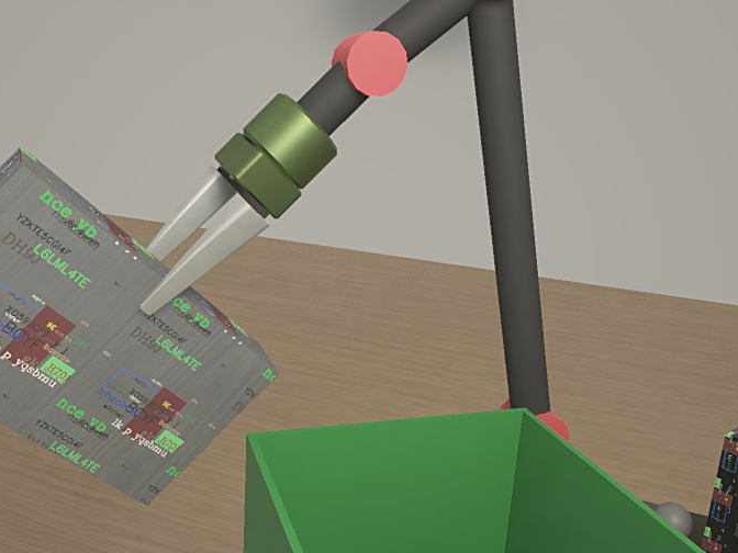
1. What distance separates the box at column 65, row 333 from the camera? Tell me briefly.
I'd say 57 centimeters.
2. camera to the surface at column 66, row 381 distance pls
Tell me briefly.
That's 58 centimeters.
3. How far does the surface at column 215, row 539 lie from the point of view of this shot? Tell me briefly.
It's roughly 197 centimeters from the lens.
